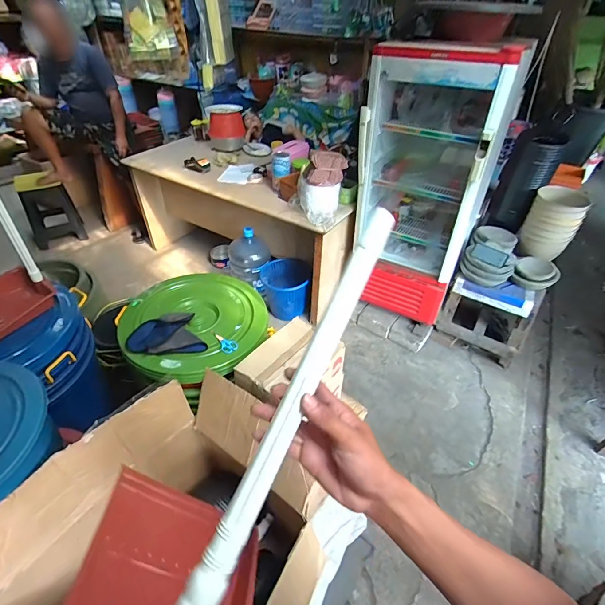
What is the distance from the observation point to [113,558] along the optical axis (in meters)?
0.479

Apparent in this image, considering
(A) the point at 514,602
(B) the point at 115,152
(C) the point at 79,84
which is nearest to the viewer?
(A) the point at 514,602

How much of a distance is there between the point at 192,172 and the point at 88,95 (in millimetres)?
892

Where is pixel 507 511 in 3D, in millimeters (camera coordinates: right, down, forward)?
(817, 835, 1425)

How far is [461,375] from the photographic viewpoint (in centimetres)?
192.4

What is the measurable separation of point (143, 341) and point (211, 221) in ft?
5.121

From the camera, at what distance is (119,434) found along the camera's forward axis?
93.8 centimetres

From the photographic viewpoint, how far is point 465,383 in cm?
188.5

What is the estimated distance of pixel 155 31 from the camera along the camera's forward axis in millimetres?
1546

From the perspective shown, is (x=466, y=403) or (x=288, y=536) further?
(x=466, y=403)

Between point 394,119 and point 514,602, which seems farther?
point 394,119

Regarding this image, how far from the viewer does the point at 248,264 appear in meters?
2.160

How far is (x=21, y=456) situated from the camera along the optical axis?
0.790m

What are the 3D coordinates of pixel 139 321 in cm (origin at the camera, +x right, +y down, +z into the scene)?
(-53.8, 6.4, 117.4)

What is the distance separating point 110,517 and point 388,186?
1.628 metres

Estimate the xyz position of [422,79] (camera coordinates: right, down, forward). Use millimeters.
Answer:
(445, -823, 1317)

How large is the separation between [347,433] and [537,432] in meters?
1.768

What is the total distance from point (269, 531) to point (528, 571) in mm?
1029

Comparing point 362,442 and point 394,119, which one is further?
point 394,119

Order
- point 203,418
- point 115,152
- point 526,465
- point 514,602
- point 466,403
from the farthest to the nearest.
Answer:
1. point 115,152
2. point 466,403
3. point 526,465
4. point 203,418
5. point 514,602

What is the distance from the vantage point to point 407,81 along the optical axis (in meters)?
1.347

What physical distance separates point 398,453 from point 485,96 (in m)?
1.495

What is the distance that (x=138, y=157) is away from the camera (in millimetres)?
2227
